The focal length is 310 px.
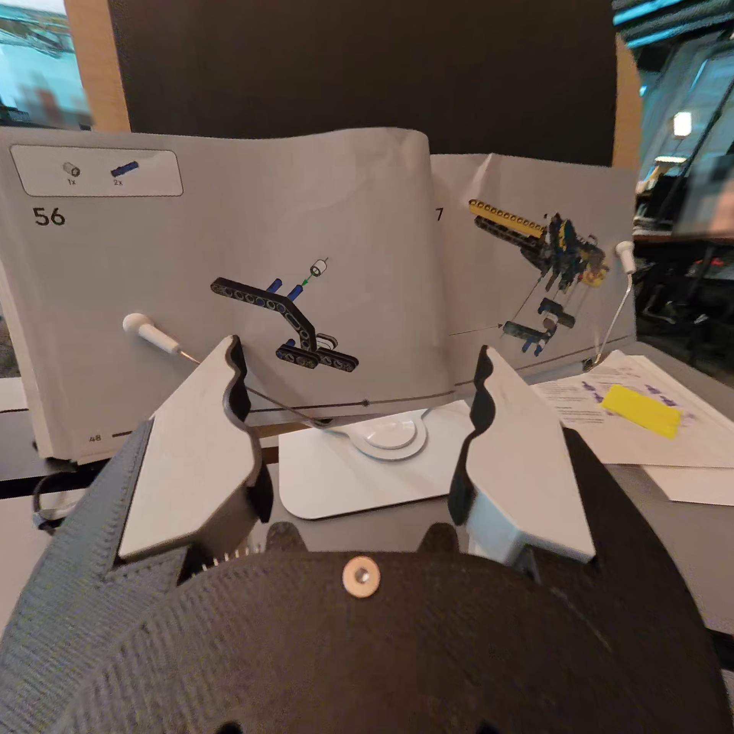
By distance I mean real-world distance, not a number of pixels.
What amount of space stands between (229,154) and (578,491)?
6.29 inches

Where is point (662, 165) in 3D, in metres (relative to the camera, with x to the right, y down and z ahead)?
(4.006, -2.732, 4.172)

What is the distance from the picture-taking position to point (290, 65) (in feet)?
0.445

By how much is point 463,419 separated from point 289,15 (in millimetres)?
344

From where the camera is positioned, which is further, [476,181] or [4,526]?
[4,526]

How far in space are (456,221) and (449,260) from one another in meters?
0.020

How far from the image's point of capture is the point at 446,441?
330mm

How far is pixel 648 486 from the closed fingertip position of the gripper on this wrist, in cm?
34.2

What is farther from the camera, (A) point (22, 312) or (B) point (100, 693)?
(A) point (22, 312)

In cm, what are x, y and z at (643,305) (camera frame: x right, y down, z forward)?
(226.4, -50.1, 251.7)

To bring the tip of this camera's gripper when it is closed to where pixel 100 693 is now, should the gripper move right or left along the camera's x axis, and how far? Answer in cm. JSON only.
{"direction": "left", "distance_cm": 3.4}

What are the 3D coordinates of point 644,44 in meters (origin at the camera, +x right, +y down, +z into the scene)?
(3.902, -4.542, 4.332)

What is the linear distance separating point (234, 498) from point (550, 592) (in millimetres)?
62

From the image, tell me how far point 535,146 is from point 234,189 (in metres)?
0.173

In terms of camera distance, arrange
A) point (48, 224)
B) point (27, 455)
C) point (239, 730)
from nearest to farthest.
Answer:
point (239, 730)
point (48, 224)
point (27, 455)

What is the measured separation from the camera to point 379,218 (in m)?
0.133

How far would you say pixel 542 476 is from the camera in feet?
0.234

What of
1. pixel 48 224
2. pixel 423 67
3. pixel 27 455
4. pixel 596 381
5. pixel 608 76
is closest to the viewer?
pixel 48 224

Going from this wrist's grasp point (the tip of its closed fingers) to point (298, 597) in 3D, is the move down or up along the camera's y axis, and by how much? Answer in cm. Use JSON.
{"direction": "down", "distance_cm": 5.0}

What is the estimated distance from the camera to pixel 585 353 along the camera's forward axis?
20.8 cm

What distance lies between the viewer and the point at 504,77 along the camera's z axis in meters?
0.171

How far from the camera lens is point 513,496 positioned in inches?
2.64

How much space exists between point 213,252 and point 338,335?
62 mm

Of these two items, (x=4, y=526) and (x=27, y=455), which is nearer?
(x=4, y=526)

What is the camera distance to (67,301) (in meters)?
0.128

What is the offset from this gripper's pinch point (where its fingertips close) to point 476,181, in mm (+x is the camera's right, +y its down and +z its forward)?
(58, -84, 11)

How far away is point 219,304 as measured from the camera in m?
0.133
